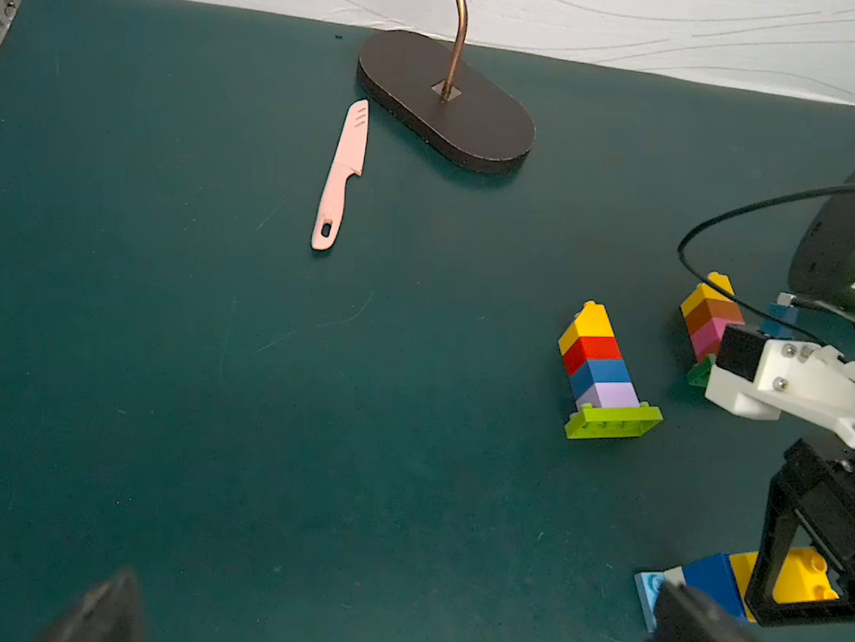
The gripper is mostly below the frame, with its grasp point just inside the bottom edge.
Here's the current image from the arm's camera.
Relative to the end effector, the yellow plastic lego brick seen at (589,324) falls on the right.
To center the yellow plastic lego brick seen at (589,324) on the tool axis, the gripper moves 154 mm right and 113 mm down.
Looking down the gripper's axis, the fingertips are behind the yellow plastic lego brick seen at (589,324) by 316 mm.
